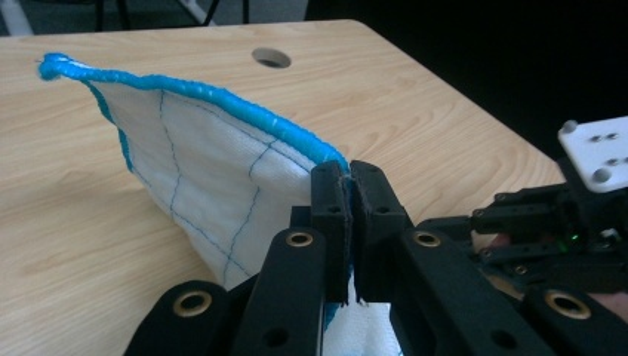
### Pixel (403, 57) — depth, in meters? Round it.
~0.52 meters

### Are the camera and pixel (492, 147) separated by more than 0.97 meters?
No

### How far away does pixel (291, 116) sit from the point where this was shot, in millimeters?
~334 millimeters

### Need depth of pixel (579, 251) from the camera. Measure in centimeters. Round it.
~19 centimeters

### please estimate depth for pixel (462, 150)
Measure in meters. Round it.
~0.38 meters

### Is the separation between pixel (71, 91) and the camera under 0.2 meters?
No

